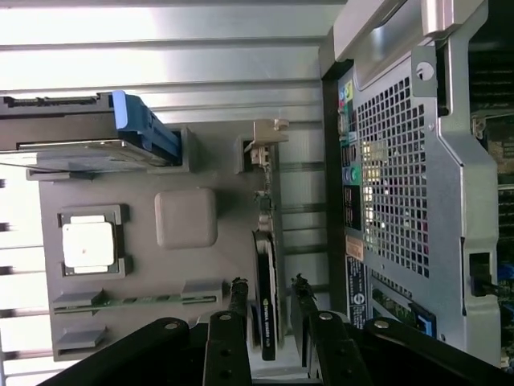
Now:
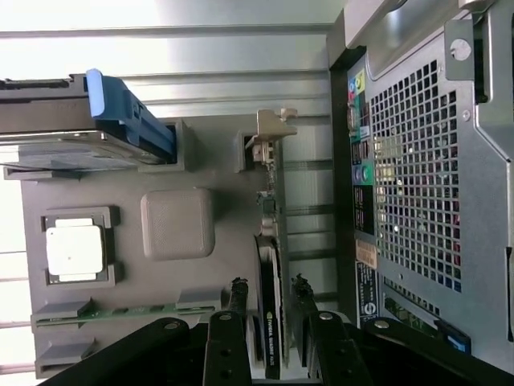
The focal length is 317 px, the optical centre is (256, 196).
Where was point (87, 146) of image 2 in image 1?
[108, 152]
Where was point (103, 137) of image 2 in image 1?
[123, 144]
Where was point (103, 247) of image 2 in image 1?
[114, 242]
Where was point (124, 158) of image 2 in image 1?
[136, 161]
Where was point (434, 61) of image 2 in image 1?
[407, 78]
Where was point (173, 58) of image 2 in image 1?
[177, 68]
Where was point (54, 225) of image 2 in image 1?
[69, 222]
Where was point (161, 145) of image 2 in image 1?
[168, 149]
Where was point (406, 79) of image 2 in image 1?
[386, 91]
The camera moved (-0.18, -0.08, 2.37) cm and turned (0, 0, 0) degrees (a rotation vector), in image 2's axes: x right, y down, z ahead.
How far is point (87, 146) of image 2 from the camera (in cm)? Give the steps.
Match in image 1: (108, 152)
Lens distortion: small
Without the rotation = (108, 152) rotated by (0, 0, 0) degrees = (108, 152)
Disparity in x = 108 - 87 = 21 px
Pixels from centre = 108 - 256 = -148 px
Depth = (focal length * move right - pixels from centre * move ahead) / disparity = (317 * (-0.18) - (-148) * 2.37) / 21 = (-57.06 - (-350.76)) / 21 = 293.7 / 21 = 14.0 cm
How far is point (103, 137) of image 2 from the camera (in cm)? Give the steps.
Match in image 1: (123, 144)
Lens distortion: small
Without the rotation = (123, 144) rotated by (0, 0, 0) degrees = (123, 144)
Disparity in x = 123 - 103 = 20 px
Pixels from centre = 123 - 256 = -133 px
Depth = (focal length * move right - pixels from centre * move ahead) / disparity = (317 * (-0.18) - (-133) * 2.37) / 20 = (-57.06 - (-315.21)) / 20 = 258.15 / 20 = 12.9 cm
